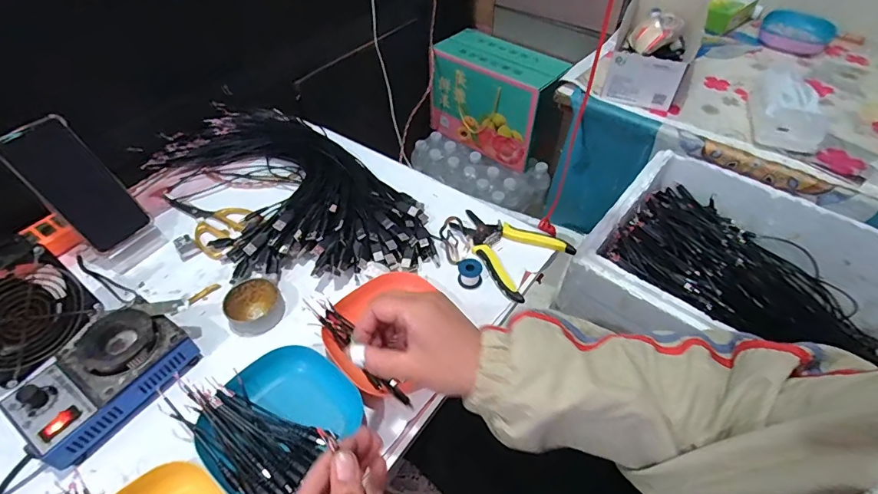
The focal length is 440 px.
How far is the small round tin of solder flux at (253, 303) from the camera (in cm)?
53.4
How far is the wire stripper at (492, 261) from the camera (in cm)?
59.9
